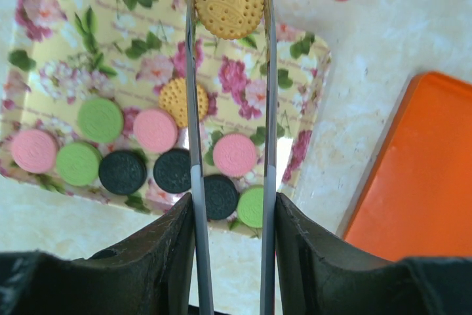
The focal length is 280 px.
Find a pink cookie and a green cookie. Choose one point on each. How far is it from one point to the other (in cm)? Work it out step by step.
Pink cookie: pixel (33, 144), depth ~ 27.9 cm
Green cookie: pixel (79, 157), depth ~ 28.1 cm
Gap across the image ~ 4.8 cm
Depth gap = 28.1 - 27.9 = 0.2 cm
Straight-line distance = sqrt(gap across the image**2 + depth gap**2) = sqrt(4.8**2 + 0.2**2) = 4.8 cm
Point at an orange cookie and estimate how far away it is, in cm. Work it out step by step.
Position in the image: (229, 18)
Edges: (200, 19), (260, 19)
Size in the image = 260 - 200 = 60 px
Physical size ~ 3.2 cm
Distance = focal length * physical size / size in the image = 280 * 3.2 / 60 = 14.9 cm
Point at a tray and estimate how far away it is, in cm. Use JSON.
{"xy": [96, 47], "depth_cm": 27.6}
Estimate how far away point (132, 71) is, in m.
0.279
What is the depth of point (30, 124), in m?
0.283
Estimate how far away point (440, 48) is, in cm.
29.8
